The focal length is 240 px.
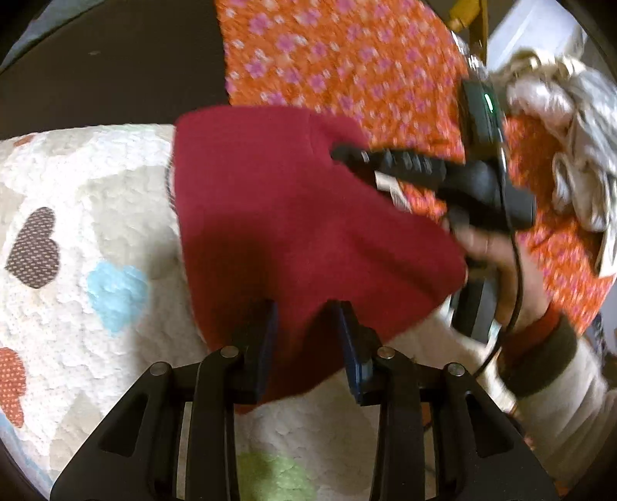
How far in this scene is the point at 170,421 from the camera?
0.05 meters

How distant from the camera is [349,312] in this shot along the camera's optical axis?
10.7cm

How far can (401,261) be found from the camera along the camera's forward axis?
0.483ft

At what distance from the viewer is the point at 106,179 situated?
16.5 centimetres

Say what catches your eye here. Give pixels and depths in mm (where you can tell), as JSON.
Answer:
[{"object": "dark red garment", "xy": [270, 216], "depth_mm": 166}, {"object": "heart-patterned blanket", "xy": [77, 250]}, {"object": "orange flowered cloth", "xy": [347, 58], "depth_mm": 297}]

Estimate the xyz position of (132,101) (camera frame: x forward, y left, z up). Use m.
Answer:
(0.217, 0.244, 0.215)

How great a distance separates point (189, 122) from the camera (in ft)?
0.61

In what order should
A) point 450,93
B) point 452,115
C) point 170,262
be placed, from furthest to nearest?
point 452,115
point 450,93
point 170,262

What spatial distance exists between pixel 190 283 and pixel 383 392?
0.14m

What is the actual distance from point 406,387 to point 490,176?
0.433 feet

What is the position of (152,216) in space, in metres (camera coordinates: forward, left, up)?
(0.177, 0.135, 0.032)

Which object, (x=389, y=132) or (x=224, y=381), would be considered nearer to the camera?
(x=224, y=381)

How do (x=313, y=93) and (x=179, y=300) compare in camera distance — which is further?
(x=313, y=93)

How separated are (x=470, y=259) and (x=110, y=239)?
0.29m

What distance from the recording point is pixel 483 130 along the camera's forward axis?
0.374 ft

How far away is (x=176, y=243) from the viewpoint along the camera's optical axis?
0.583ft

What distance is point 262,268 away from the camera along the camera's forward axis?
14.7cm

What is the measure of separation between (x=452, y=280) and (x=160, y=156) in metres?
0.30
